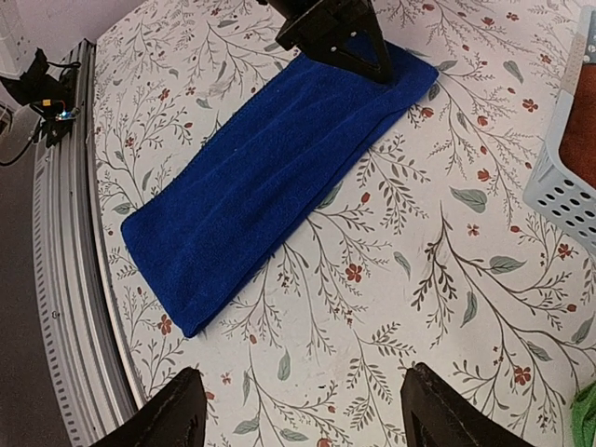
Question: whether the spot at pixel x=545, y=410 is farther from the viewer than the spot at pixel x=240, y=78
(Y/N)
Answer: N

Question: At what distance from the camera does the spot at pixel x=50, y=394 appear? Tell me briefly.
Answer: The depth is 29.3 cm.

Question: What is the distance between the camera and the spot at pixel x=61, y=56? Tell me briefly.
Answer: Close to 54.8 cm.

Question: Of the spot at pixel x=53, y=90 and the spot at pixel x=254, y=30, which sits deeper in the scene? Tell me briefly.
Answer: The spot at pixel x=53, y=90.

